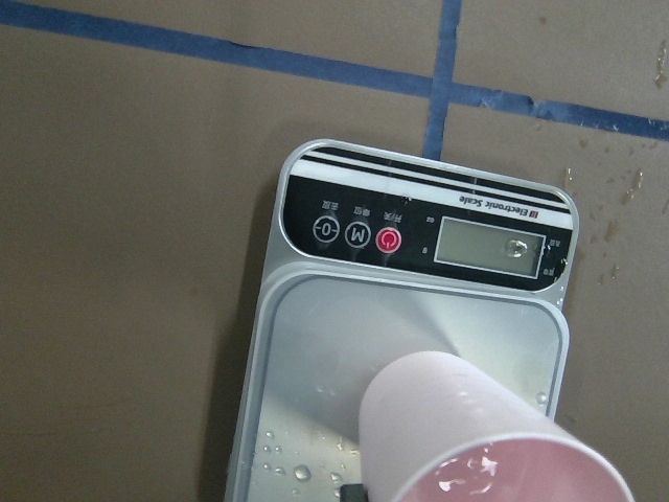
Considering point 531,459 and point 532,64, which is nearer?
point 531,459

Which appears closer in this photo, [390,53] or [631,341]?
[390,53]

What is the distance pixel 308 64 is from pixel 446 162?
82 mm

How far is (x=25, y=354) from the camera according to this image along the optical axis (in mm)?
217

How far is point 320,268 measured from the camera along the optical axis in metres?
0.214

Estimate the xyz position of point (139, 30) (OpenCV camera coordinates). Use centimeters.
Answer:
(-8.5, -9.7, 21.1)

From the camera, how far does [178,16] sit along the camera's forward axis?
0.213m

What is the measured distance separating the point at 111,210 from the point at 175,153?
0.038 metres

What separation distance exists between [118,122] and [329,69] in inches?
3.86

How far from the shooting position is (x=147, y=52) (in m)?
0.213

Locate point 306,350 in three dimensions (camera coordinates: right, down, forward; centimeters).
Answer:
(-1.2, 4.1, 20.5)

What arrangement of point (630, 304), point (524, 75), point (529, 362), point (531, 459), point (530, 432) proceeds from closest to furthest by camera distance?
point (530, 432), point (531, 459), point (529, 362), point (524, 75), point (630, 304)

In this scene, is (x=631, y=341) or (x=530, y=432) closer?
(x=530, y=432)

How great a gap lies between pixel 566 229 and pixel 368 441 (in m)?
0.141

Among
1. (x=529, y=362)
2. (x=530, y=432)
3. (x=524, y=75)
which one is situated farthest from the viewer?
(x=524, y=75)

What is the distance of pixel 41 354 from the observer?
0.218 m

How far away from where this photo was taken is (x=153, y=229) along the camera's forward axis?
22.1 centimetres

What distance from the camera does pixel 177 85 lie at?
0.216m

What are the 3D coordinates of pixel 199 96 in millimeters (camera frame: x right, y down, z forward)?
(-61, -71, 219)

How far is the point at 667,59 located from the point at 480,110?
0.112 metres

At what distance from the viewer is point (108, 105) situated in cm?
21.2

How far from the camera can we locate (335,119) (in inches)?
9.08

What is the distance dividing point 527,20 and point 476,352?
6.54 inches
